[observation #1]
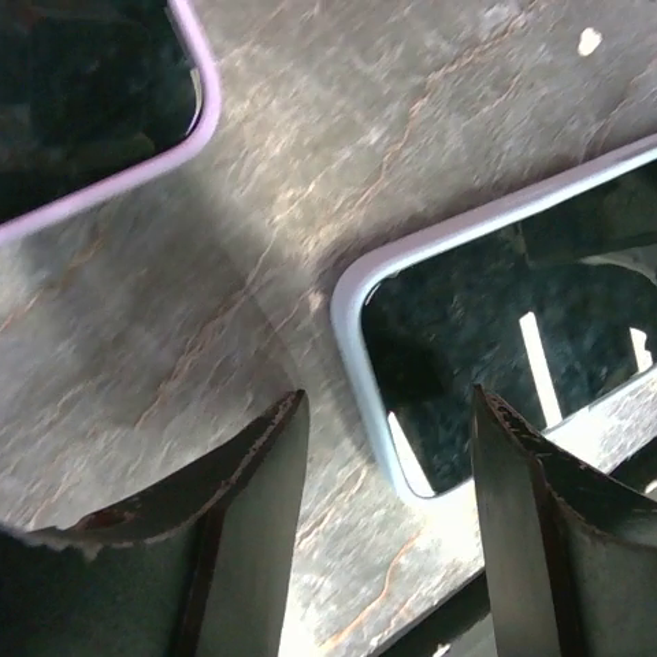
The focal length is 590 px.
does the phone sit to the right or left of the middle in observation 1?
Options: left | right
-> right
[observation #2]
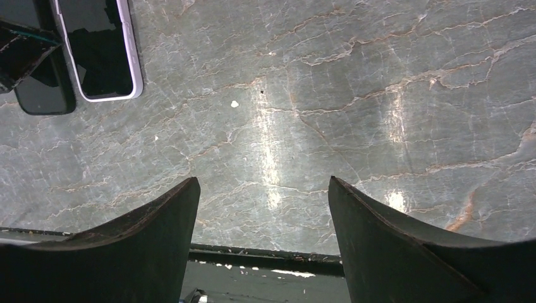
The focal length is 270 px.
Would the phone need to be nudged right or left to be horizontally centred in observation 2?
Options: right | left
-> right
